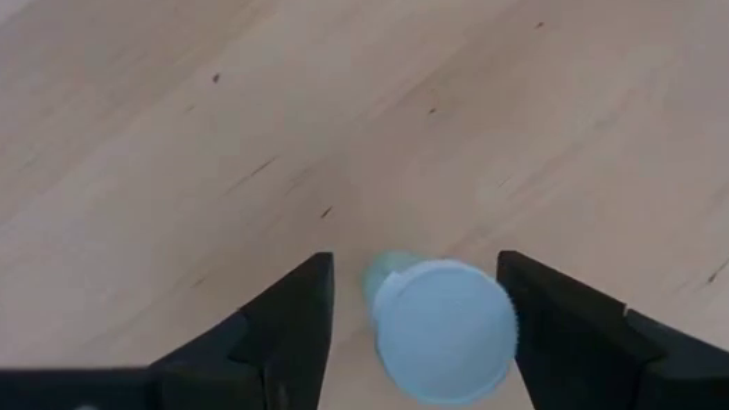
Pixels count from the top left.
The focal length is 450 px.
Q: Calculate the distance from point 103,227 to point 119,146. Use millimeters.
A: 25 mm.
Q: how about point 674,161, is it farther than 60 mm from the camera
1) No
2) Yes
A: 2)
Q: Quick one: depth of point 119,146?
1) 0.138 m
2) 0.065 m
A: 1)
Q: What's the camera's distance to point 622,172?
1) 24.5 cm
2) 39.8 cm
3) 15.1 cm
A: 3)
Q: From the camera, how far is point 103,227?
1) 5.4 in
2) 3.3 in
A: 1)
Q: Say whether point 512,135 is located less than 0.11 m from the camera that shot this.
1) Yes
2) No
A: 2)
